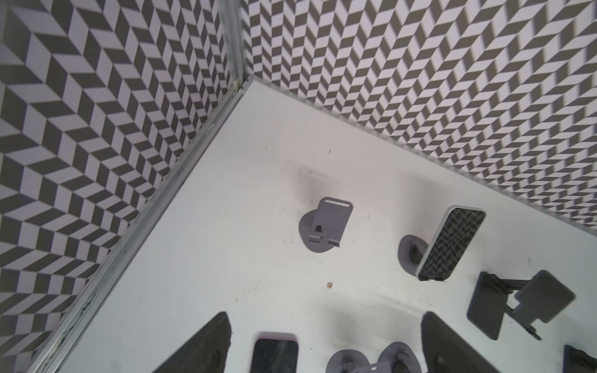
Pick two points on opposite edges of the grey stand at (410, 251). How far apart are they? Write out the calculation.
Physical span ≈ 7.7 cm
Opposite edges: (403, 268), (417, 237)
Apparent span = √((417 - 403)² + (268 - 237)²) = 34 px
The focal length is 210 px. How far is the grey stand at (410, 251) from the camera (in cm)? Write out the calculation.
Distance from the camera = focal length · physical span / apparent span = 210 · 7.7 / 34 = 47.6 cm
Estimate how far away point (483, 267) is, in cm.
48.6
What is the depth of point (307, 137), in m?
0.517
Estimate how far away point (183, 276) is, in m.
0.357
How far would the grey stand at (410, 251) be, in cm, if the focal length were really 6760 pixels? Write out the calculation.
Distance from the camera = focal length · physical span / apparent span = 6760 · 7.7 / 34 = 1530.9 cm
